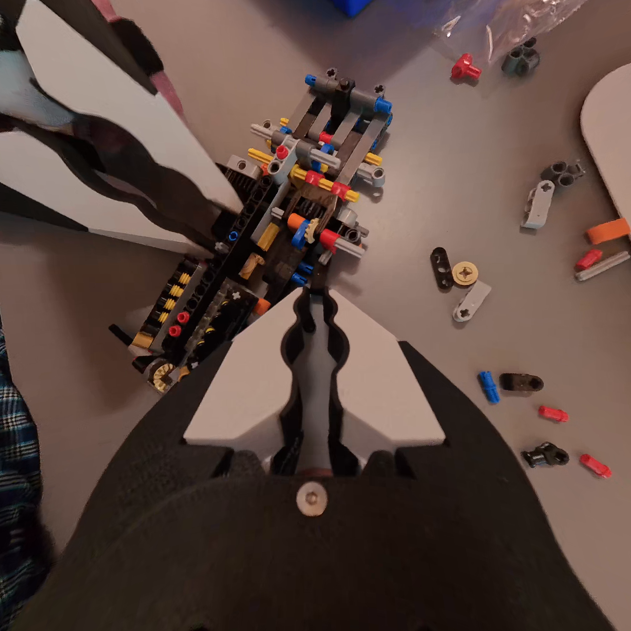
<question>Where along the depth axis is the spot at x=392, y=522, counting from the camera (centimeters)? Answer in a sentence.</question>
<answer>The camera is separated from the spot at x=392, y=522 by 4.7 cm.</answer>
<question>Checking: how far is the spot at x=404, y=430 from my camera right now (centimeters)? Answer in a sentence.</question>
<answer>The spot at x=404, y=430 appears at a camera distance of 6.6 cm.</answer>
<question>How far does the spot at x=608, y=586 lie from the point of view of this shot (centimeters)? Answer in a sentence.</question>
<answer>The spot at x=608, y=586 sits 12.1 cm from the camera.</answer>
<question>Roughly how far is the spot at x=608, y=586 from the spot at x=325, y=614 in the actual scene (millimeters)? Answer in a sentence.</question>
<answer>Taking depth into account, the spot at x=608, y=586 and the spot at x=325, y=614 are 177 mm apart.</answer>
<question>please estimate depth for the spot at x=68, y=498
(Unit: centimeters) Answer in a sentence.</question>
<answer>The spot at x=68, y=498 is at a depth of 17.3 cm.</answer>
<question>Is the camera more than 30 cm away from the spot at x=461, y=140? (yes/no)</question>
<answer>no</answer>
